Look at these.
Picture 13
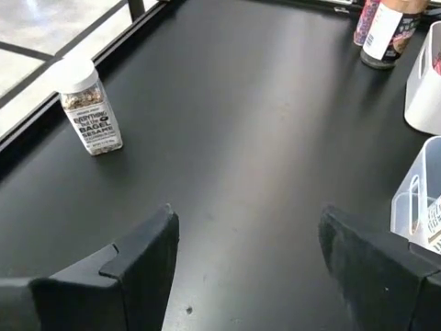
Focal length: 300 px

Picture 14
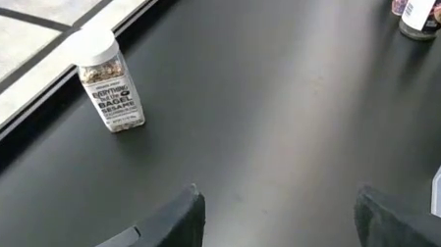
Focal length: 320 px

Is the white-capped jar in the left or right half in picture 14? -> left
